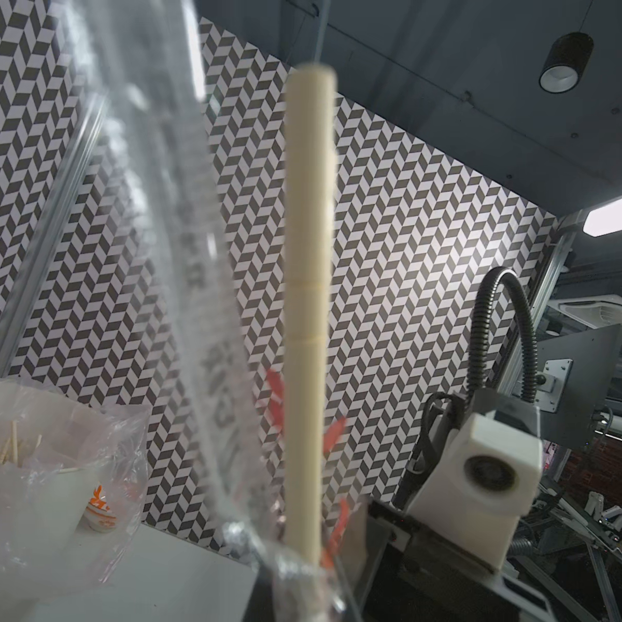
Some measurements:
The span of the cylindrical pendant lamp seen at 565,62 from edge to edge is 14.7 centimeters.
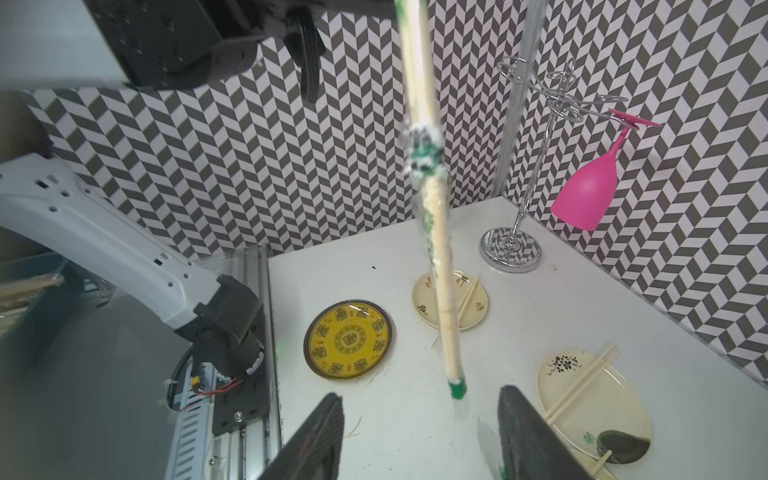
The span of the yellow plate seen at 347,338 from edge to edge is 16.4 centimeters.
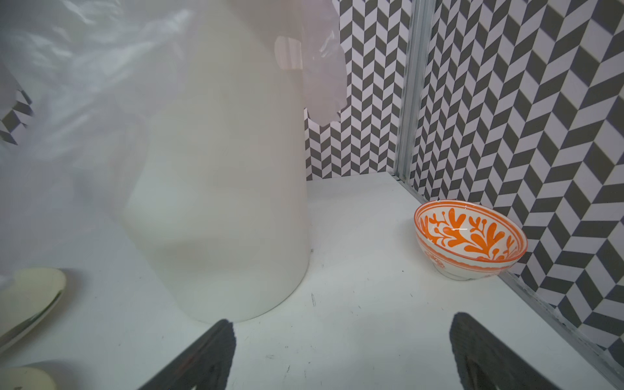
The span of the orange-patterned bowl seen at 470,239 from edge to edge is 12.0 centimeters.
